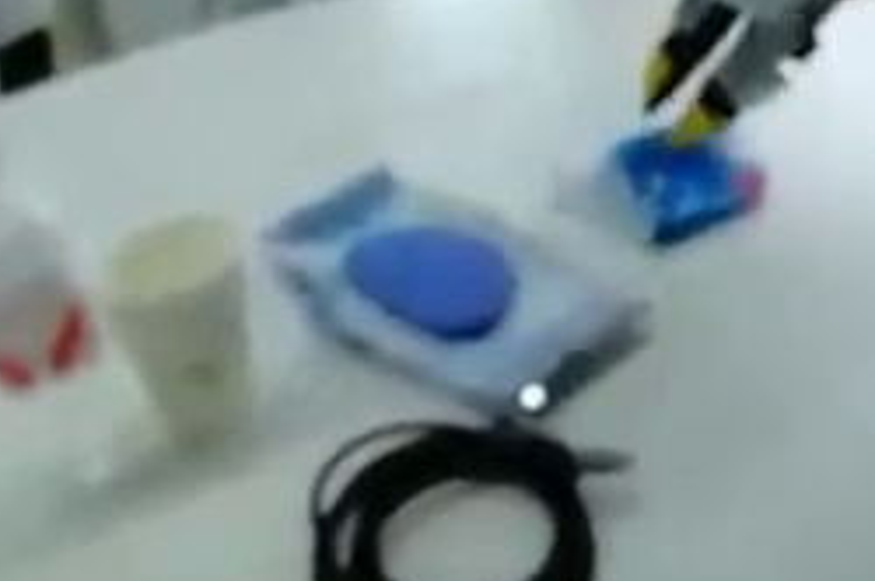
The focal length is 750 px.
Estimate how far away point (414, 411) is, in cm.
34.0
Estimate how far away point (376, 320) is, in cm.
38.4
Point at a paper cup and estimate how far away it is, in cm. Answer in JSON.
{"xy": [176, 299], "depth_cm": 29.2}
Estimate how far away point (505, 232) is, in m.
0.43
